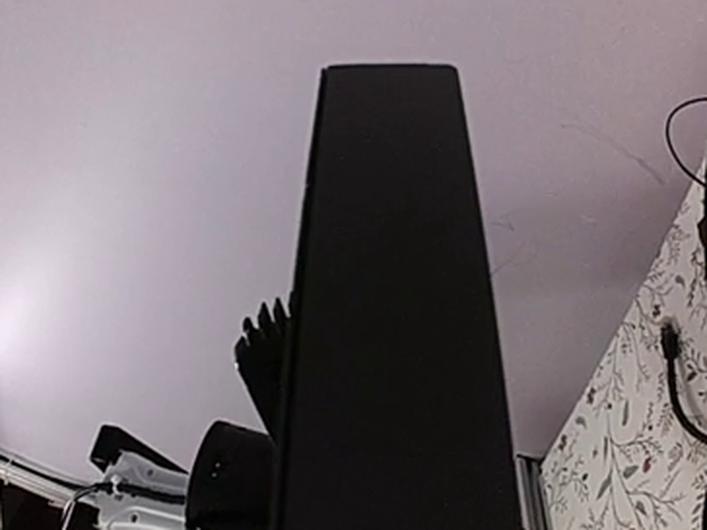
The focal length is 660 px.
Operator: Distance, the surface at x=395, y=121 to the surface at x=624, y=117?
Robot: roughly 56.0 cm
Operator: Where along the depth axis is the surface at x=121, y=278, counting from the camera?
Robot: It's about 72.2 cm away.
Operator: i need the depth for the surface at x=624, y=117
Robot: Roughly 59.3 cm from the viewpoint.
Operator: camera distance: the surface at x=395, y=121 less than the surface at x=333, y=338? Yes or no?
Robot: No
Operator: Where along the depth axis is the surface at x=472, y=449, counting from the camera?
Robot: Its depth is about 6.8 cm.
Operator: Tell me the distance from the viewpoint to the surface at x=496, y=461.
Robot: I'd say 6.7 cm.
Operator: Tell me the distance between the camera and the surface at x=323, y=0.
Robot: 57.9 cm or so.
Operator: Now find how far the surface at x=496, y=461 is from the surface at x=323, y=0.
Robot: approx 57.8 cm
